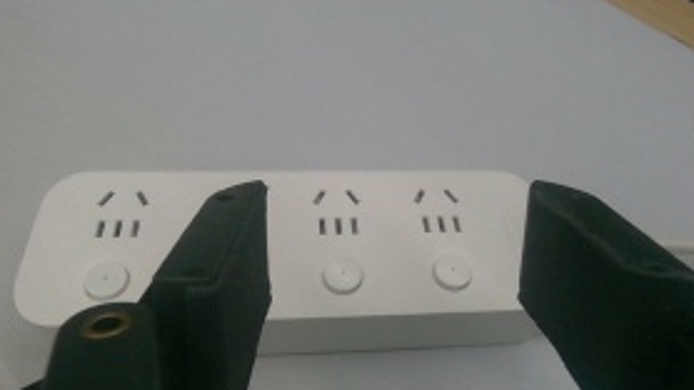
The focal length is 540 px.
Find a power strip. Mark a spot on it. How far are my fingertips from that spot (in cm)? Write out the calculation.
Where the fingertips would meet: pixel (379, 218), depth ≈ 11.2 cm
Power strip: pixel (308, 251), depth ≈ 20.6 cm
Ahead = object depth - fingertip depth = 20.6 - 11.2 = 9.4 cm
Right of the fingertips ≈ -1.9 cm
Down from the fingertips ≈ 1.8 cm
Total distance = sqrt(ahead^2 + right^2 + down^2) = sqrt(9.4^2 + (-1.9)^2 + 1.8^2) = 9.8 cm
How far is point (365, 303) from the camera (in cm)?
19.4
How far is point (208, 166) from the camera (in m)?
0.265
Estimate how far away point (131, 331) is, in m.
0.064
